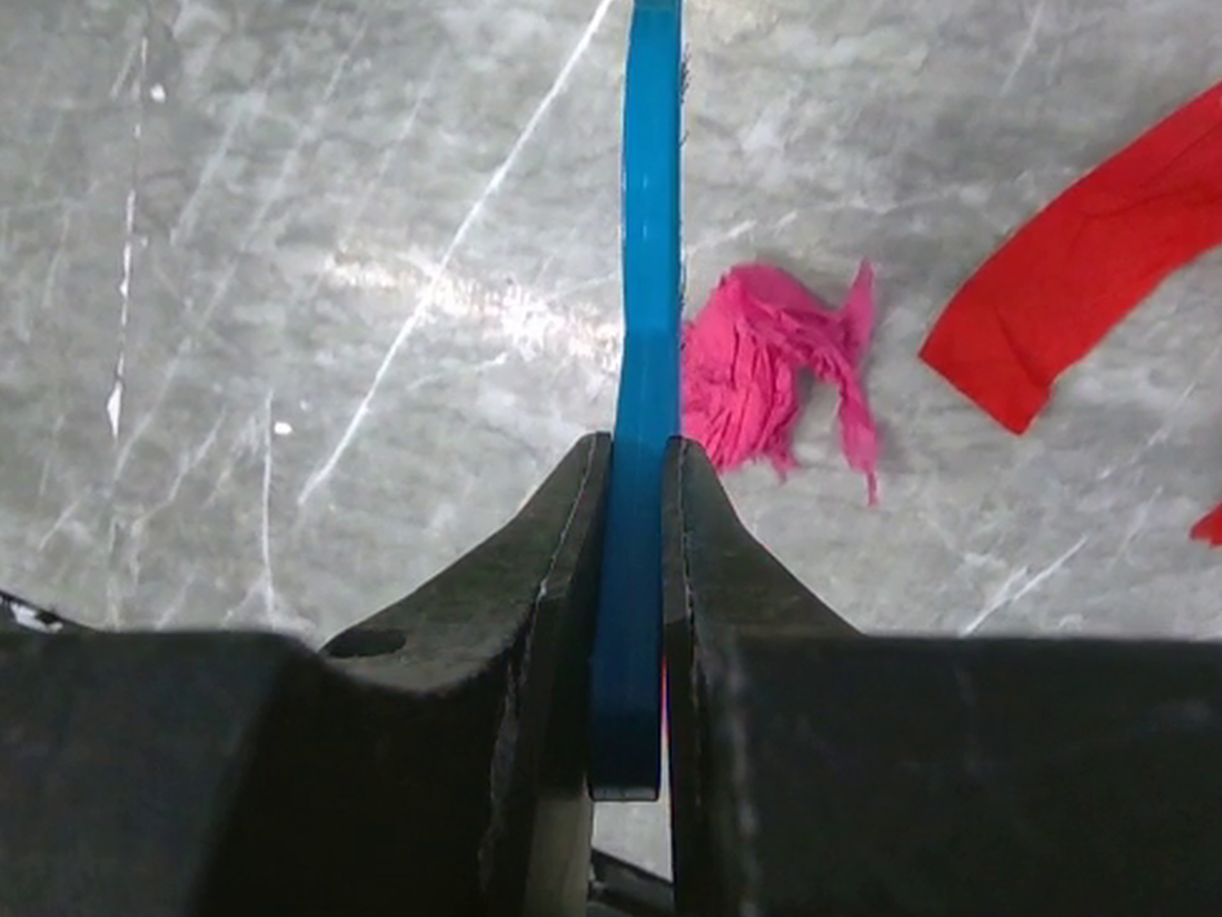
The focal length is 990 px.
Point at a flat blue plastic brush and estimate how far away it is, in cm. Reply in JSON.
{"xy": [649, 246], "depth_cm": 15.5}
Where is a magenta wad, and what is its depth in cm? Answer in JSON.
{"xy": [770, 367], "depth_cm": 32.4}
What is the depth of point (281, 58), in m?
0.371
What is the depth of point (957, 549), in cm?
33.5
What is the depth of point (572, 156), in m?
0.346
